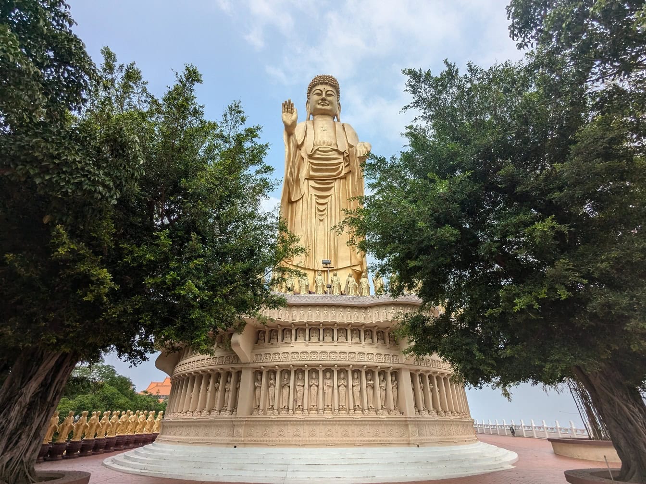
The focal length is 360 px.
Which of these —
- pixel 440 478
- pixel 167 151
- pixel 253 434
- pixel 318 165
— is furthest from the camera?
pixel 318 165

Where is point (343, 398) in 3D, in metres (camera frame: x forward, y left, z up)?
(12.09, -0.69, -5.30)

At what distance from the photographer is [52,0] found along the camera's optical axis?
5.67m

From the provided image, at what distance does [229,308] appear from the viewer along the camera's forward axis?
713 cm

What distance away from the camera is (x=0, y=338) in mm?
5660

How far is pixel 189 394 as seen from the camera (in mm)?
14141

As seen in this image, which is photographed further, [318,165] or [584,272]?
[318,165]

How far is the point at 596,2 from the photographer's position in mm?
5586

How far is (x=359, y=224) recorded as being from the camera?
8914 millimetres

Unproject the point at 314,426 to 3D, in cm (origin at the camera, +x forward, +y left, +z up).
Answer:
(1143, 28, -592)

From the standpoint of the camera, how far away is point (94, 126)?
5.98 m

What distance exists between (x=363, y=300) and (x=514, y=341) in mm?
6692

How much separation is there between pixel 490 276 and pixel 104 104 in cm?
900

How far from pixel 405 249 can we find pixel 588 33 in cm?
497

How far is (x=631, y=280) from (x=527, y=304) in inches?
65.0

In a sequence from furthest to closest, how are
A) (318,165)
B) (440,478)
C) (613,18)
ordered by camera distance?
(318,165)
(440,478)
(613,18)

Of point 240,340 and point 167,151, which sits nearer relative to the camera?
point 167,151

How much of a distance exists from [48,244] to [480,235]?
776 cm

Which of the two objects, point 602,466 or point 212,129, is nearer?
point 212,129

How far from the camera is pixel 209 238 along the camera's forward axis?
7.64 metres

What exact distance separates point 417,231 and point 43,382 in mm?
7807

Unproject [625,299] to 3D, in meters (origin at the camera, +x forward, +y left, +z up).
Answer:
(5.32, -4.51, -0.86)

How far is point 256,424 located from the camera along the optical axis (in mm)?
11555
